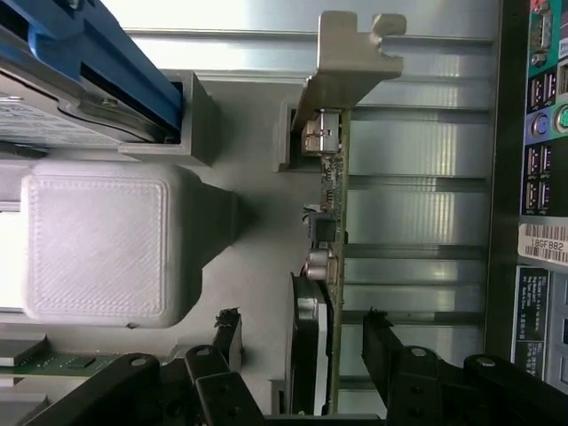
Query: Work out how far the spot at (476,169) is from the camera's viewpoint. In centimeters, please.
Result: 20.1
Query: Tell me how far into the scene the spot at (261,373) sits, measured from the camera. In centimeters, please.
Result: 20.3
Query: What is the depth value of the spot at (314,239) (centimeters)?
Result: 13.2
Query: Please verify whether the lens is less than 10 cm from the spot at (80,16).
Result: yes
